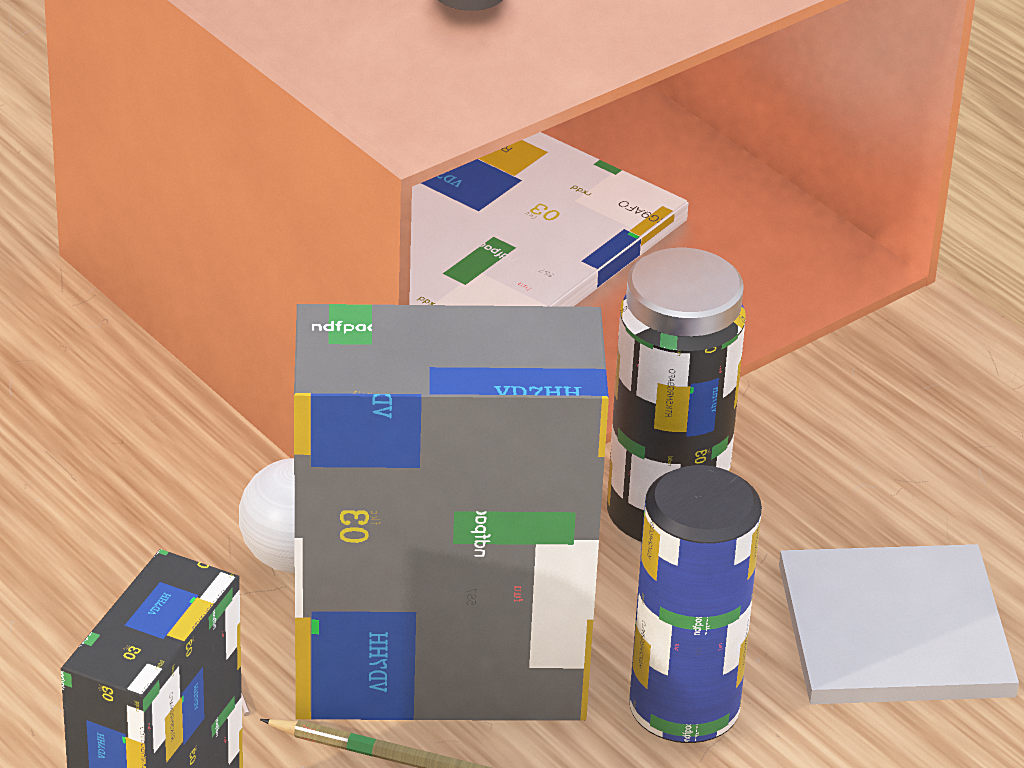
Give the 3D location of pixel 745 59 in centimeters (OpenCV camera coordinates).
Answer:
(13.4, -18.7, 194.3)

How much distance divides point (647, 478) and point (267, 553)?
19.2cm

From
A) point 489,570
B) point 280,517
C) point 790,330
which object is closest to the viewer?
point 489,570

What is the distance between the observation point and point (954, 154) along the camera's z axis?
3.06 m

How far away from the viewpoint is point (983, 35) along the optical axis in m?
3.22

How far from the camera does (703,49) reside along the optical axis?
1655 millimetres

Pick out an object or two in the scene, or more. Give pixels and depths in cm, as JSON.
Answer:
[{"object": "tile", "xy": [896, 624], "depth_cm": 165.4}, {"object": "jar", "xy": [673, 374], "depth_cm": 163.0}]

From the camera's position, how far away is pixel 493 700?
1596 mm

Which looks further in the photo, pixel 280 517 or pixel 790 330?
pixel 790 330

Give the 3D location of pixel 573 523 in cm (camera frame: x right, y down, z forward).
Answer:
(2.8, 6.3, 152.8)

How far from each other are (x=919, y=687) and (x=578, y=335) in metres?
0.26

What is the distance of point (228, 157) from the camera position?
1682 mm

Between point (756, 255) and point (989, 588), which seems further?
point (756, 255)

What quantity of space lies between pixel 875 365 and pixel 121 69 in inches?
17.17

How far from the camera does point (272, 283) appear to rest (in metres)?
1.70

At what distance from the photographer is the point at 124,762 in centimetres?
139.1

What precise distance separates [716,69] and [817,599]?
42.0 cm

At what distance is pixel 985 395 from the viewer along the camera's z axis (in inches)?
71.41
